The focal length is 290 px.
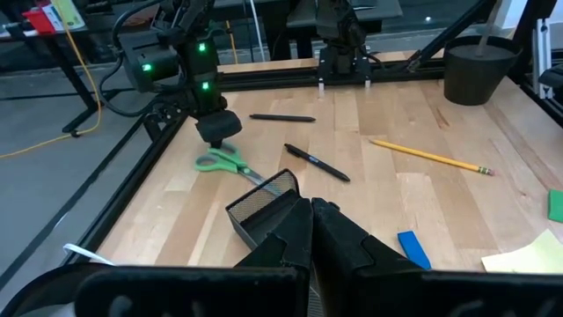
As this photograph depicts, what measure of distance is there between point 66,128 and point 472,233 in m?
3.099

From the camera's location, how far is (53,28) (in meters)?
1.935

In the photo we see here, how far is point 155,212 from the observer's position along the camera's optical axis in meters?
0.450

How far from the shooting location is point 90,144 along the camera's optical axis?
2317 millimetres

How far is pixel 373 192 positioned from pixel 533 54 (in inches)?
18.33

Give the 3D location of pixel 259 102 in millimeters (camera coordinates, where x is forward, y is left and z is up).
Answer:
(677, 60, 139)

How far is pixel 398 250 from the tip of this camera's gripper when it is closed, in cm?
28.7

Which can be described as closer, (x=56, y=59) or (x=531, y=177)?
(x=531, y=177)

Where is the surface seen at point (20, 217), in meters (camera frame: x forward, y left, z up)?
(1.759, 1.645, -0.348)

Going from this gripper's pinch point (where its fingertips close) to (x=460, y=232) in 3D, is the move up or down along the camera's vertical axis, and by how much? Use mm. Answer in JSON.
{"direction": "down", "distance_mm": 70}

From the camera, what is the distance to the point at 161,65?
1.277 feet

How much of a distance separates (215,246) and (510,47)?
0.617m

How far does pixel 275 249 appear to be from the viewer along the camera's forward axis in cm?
6.5

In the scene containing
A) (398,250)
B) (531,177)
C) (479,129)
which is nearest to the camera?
(398,250)

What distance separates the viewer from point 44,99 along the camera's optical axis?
10.429ft

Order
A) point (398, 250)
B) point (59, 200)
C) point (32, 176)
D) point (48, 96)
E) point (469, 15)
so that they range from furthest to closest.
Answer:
point (48, 96) > point (32, 176) > point (59, 200) > point (469, 15) > point (398, 250)

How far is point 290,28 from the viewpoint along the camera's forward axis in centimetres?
93.5

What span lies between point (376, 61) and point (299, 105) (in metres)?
0.233

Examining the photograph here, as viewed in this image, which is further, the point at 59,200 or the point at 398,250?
the point at 59,200

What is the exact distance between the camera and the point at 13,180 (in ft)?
6.814

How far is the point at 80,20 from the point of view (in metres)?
1.927

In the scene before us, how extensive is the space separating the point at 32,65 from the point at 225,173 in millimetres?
4691

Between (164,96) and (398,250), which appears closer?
(398,250)

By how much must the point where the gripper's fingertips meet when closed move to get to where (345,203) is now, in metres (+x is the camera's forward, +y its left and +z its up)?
(0.305, -0.079, -0.043)

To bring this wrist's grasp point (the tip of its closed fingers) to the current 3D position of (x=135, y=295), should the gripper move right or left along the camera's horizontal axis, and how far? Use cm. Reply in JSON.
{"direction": "left", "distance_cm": 2.8}

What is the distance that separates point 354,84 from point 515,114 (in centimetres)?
31.9

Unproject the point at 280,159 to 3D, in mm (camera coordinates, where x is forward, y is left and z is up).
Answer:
(509, 7, 2)
